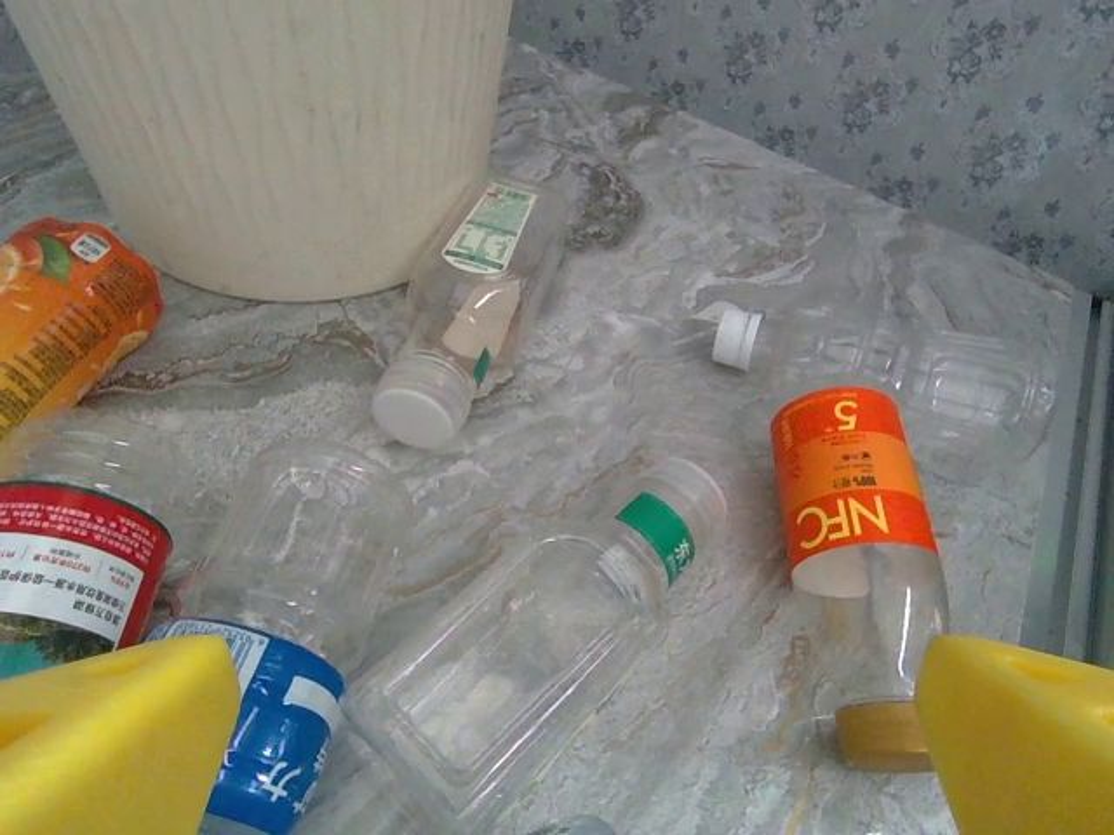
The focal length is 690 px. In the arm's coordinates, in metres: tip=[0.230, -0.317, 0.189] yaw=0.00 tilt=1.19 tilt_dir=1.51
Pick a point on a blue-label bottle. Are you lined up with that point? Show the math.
Blue-label bottle: at (270, 731)
Going straight down, the gripper lands: below the picture
Gap right in the picture ≈ -0.067 m
Gap up in the picture ≈ 0.025 m
Picture right, in the arm's axes = (cos(yaw), sin(yaw)) = (cos(0.00), sin(0.00)) = (1.000, 0.000)
Picture up, in the arm's axes = (-sin(yaw), cos(yaw)) = (0.000, 1.000)
Move = gap right × picture right + gap up × picture up = -0.067 × (1.000, 0.000) + 0.025 × (0.000, 1.000) = (-0.067, 0.025) m
Target = tip + move = (0.230, -0.317) + (-0.067, 0.025) = (0.163, -0.292) m
Distance to move = √((-0.067)² + 0.025²) = 0.072 m
Lined up (within 0.02 m)? 0.072 ≥ 0.02, so no
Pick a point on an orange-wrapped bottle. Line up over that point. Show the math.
Orange-wrapped bottle: at (61, 313)
Going straight down, the gripper lands: below the picture
Gap right in the picture ≈ -0.194 m
Gap up in the picture ≈ 0.180 m
Picture right, in the arm's axes = (cos(yaw), sin(yaw)) = (cos(0.00), sin(0.00)) = (1.000, 0.000)
Picture up, in the arm's axes = (-sin(yaw), cos(yaw)) = (0.000, 1.000)
Move = gap right × picture right + gap up × picture up = -0.194 × (1.000, 0.000) + 0.180 × (0.000, 1.000) = (-0.194, 0.180) m
Target = tip + move = (0.230, -0.317) + (-0.194, 0.180) = (0.036, -0.137) m
Distance to move = √((-0.194)² + 0.180²) = 0.265 m
Lined up to begin with (within 0.02 m)? 0.265 ≥ 0.02, so no
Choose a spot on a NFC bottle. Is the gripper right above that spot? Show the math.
NFC bottle: at (853, 505)
Going straight down, the gripper lands: below the picture
Gap right in the picture ≈ 0.129 m
Gap up in the picture ≈ 0.120 m
Picture right, in the arm's axes = (cos(yaw), sin(yaw)) = (cos(0.00), sin(0.00)) = (1.000, 0.000)
Picture up, in the arm's axes = (-sin(yaw), cos(yaw)) = (0.000, 1.000)
Move = gap right × picture right + gap up × picture up = 0.129 × (1.000, 0.000) + 0.120 × (0.000, 1.000) = (0.129, 0.120) m
Target = tip + move = (0.230, -0.317) + (0.129, 0.120) = (0.359, -0.197) m
Distance to move = √(0.129² + 0.120²) = 0.176 m
Lined up (within 0.02 m)? 0.176 ≥ 0.02, so no
